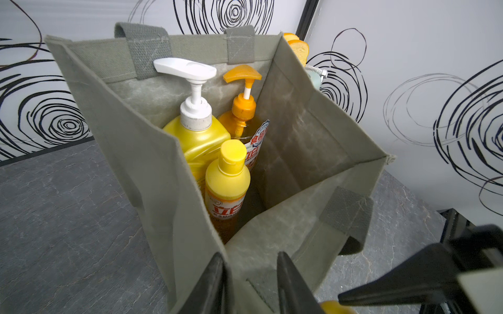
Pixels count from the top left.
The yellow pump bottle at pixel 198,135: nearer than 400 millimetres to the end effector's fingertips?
Yes.
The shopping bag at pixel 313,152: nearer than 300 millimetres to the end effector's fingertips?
Yes.
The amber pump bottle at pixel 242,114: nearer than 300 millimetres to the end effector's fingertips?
Yes.
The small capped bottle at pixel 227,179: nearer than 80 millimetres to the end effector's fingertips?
No.
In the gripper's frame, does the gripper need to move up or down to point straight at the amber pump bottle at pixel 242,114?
Up.
